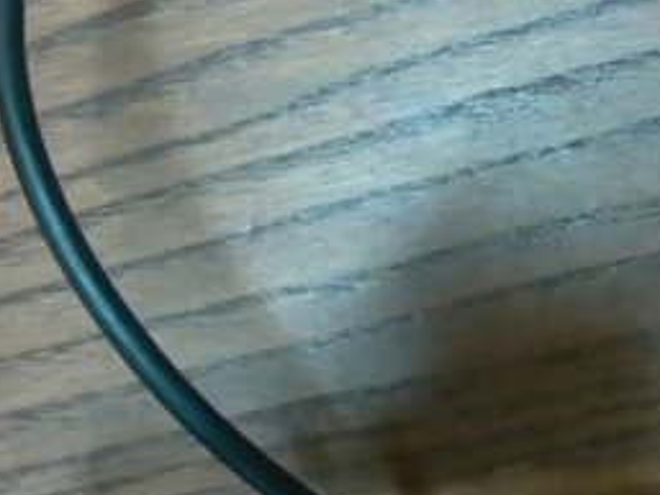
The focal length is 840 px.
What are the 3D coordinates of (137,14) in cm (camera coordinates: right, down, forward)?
(-2.8, -3.4, 12.9)

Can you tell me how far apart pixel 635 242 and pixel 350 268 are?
1.58 inches

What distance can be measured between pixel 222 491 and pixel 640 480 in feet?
0.197

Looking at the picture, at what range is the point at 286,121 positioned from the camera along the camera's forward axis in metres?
0.123

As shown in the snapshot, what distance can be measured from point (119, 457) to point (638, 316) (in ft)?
0.257

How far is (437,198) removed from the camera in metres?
0.118

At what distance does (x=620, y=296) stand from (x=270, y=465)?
0.178 feet

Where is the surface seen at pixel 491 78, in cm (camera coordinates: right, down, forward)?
(2.3, -2.4, 11.7)

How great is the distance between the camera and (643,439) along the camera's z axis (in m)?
0.111

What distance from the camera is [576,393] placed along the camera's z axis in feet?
0.370

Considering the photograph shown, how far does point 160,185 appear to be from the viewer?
0.127 metres

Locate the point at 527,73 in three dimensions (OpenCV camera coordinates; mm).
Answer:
(28, -24, 116)

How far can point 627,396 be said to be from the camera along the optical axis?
0.111m

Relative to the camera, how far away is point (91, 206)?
5.07 inches

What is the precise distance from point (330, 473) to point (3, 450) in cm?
5.1

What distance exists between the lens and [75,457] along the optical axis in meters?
0.127

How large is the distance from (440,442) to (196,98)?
0.061m

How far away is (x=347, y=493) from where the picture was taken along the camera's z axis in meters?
0.119
